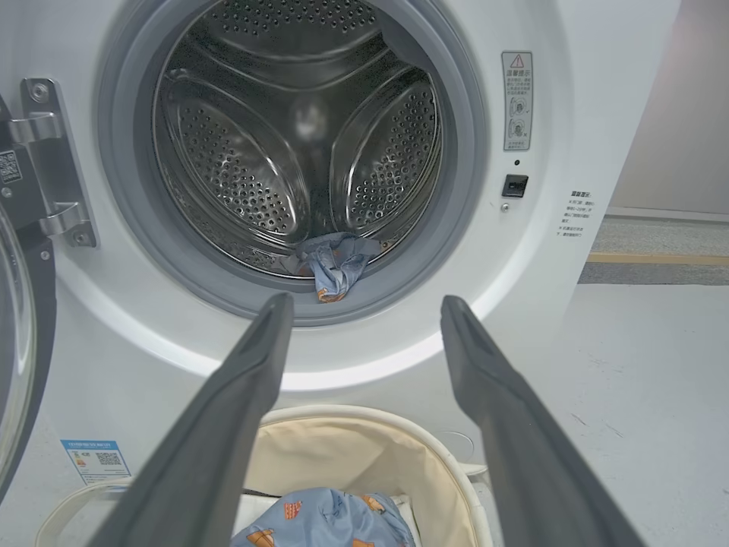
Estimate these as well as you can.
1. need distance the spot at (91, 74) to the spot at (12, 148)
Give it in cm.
roughly 7.6 centimetres
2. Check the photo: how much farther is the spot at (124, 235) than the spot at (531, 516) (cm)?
roughly 28.4 centimetres
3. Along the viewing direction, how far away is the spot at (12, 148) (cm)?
roughly 25.2 centimetres
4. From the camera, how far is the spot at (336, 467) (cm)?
roughly 46.7 centimetres
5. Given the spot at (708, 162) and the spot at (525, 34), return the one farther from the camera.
the spot at (708, 162)
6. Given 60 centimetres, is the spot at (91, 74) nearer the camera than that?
yes
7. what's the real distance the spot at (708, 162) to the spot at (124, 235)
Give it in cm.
roughly 188.5 centimetres
